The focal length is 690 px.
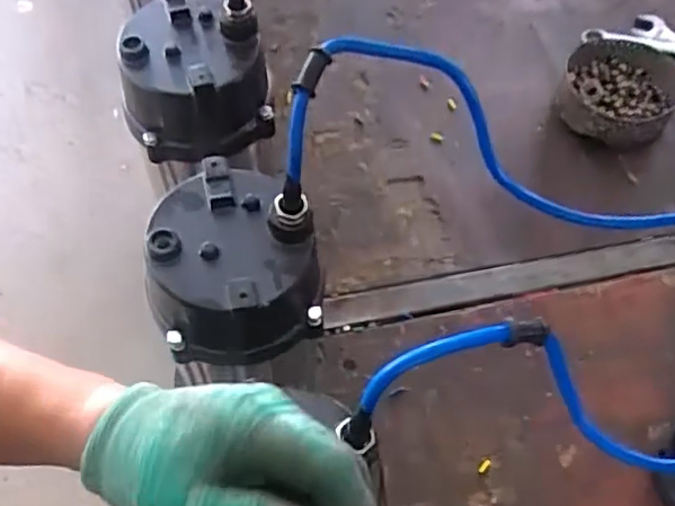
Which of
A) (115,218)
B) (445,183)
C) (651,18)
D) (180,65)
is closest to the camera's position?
(180,65)

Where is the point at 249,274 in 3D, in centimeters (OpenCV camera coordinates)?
(-5.5, 1.5, 43.0)

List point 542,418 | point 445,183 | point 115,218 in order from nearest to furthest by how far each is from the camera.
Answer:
1. point 542,418
2. point 445,183
3. point 115,218

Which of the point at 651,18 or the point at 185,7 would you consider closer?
the point at 185,7

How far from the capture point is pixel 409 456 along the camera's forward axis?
0.618 metres

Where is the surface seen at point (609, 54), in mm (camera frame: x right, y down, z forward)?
(318, -226, 878)

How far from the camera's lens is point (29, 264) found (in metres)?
1.740

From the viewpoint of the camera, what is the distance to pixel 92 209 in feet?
5.725

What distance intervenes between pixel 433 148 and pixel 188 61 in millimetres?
371

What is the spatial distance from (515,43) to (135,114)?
0.607 metres

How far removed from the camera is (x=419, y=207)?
77.2cm

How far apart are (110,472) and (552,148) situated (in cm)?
70.1

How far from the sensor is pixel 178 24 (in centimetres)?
56.4

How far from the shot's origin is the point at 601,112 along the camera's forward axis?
83.0 centimetres

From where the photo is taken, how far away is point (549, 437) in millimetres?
641

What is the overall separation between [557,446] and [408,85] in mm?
459

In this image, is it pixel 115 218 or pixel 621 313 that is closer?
pixel 621 313

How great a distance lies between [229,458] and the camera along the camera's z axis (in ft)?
0.934

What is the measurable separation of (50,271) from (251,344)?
1.452 meters

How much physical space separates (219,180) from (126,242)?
1357 millimetres

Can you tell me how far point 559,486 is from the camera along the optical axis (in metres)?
0.616

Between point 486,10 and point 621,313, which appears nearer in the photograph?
point 621,313

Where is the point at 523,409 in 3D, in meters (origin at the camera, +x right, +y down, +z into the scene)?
(0.177, 0.152, 0.658)
